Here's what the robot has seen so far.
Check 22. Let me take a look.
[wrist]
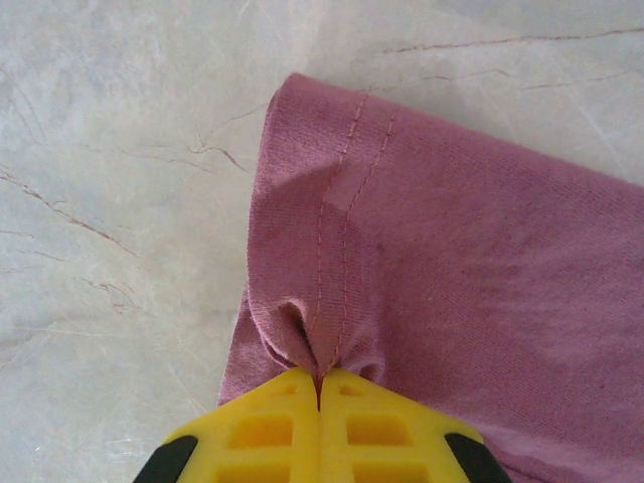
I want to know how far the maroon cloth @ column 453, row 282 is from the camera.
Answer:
89 mm
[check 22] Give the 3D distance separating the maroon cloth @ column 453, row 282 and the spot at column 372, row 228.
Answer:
22 mm
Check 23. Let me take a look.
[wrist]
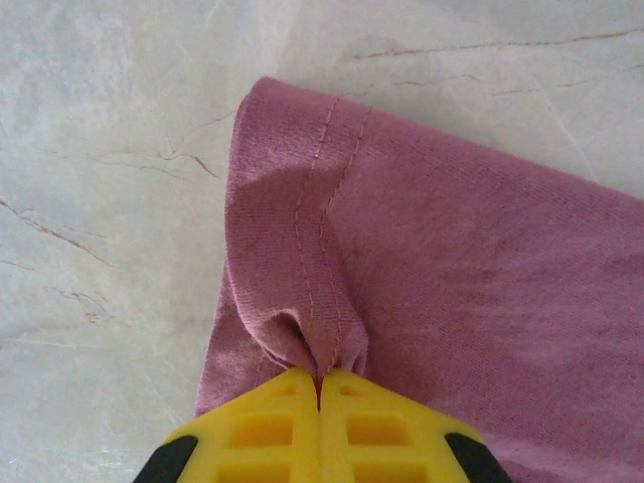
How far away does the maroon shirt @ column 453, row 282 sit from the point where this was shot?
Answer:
88 mm
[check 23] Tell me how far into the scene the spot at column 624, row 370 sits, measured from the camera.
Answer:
89 mm
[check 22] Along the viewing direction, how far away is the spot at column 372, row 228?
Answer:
88 mm
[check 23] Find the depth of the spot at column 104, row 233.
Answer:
98 mm
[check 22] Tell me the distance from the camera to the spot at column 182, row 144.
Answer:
92 mm
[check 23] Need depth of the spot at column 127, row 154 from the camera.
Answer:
91 mm
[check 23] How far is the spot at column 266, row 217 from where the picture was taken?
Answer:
85 mm
